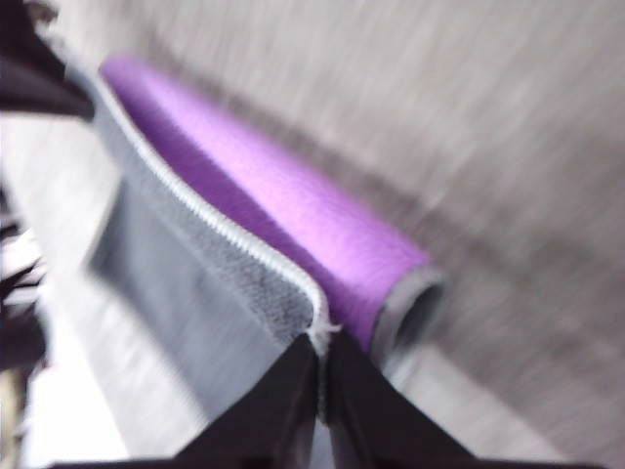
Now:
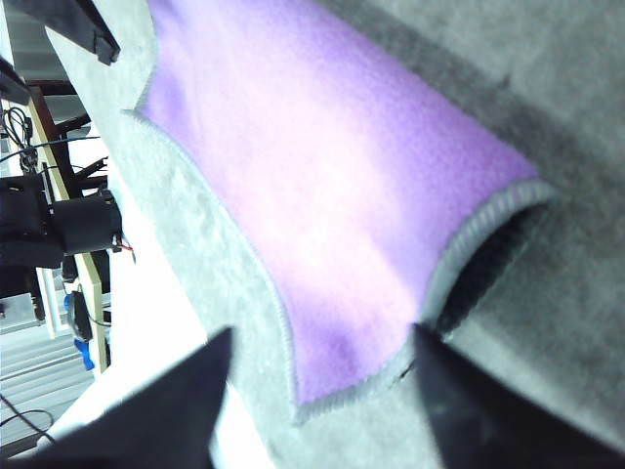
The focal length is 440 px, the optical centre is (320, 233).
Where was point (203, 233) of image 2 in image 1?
[132, 365]
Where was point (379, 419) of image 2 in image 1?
out of view
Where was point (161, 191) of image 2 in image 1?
[95, 320]
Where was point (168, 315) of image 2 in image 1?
[89, 444]
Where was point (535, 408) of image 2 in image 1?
on the gripper
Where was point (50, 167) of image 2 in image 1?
out of view
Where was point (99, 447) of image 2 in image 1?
on the gripper
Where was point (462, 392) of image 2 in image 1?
on the gripper
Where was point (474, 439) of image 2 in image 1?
on the gripper
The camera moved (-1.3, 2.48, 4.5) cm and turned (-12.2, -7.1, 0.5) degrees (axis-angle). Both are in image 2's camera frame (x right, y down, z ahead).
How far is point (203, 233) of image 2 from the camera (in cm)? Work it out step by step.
Same point in image 1: (132, 365)
Lens distortion: small
With the camera's turn undone = (132, 365) rotated by (12.2, 7.1, -0.5) degrees = (200, 265)
Disparity in y = 265 - 233 = 32 px
Pixels from centre = 265 - 233 = 32 px
Depth = (focal length × move down - pixels from centre × move ahead) / disparity = (440 × 2.48 - 32 × 4.5) / 32 = (1091.2 - 144) / 32 = 947.2 / 32 = 29.6 cm
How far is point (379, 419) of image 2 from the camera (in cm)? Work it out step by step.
Same point in image 1: out of view, so can't triangulate
Depth by eye ≈ 17.8 cm
